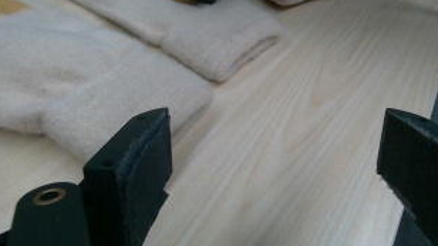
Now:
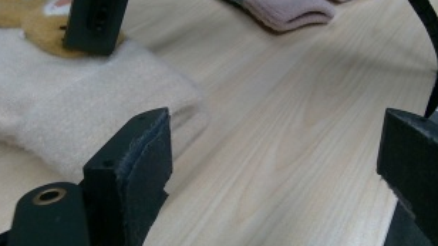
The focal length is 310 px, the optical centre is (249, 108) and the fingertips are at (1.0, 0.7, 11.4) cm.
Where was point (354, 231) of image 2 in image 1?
[367, 214]
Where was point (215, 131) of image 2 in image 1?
[218, 112]
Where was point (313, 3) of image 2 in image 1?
out of view
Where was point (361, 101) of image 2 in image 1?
[372, 78]
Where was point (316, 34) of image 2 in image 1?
[323, 8]
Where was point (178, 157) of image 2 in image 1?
[179, 139]
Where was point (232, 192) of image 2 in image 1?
[238, 176]
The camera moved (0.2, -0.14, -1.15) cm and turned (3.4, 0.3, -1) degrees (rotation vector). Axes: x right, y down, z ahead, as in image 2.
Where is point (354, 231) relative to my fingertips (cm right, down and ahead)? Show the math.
Same point in image 1: (367, 214)
Lens distortion: small
With the camera's turn undone = (367, 214) rotated by (-3.4, -0.3, 1) degrees = (366, 237)
Shift in x = 366 - 354 = 12 px
Pixels from centre = 366 - 249 = 117 px
Depth = (focal length · move right - pixels from centre · move ahead) / shift = (310 · 0.2 - 117 · (-1.15)) / 12 = (62 - (-134.55)) / 12 = 196.55 / 12 = 16.4 cm
Right of the camera = (x - centre x) · depth / focal length = (354 - 249) · 16.4 / 310 = 5.6 cm
Down from the camera = (y - centre y) · depth / focal length = (231 - 108) · 16.4 / 310 = 6.5 cm
Offset = (right, down, depth) - fingertips = (5.6, 6.5, 16.4) - (1.0, 0.7, 11.4) = (4.6, 5.8, 5.0) cm
Between the fingers? no
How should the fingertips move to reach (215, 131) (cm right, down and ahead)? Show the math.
Same point in image 1: (218, 112)
Lens distortion: small
With the camera's turn undone = (218, 112) rotated by (-3.4, -0.3, 1) degrees = (216, 130)
Shift in x = 216 - 215 = 1 px, too small to triangulate
Estimated depth ≈ 19.4 cm
Right of the camera = (x - centre x) · depth / focal length = (215 - 249) · 19.4 / 310 = -2.1 cm
Down from the camera = (y - centre y) · depth / focal length = (131 - 108) · 19.4 / 310 = 1.4 cm
Offset = (right, down, depth) - fingertips = (-2.1, 1.4, 19.4) - (1.0, 0.7, 11.4) = (-3.1, 0.7, 8.0) cm
Between the fingers? no
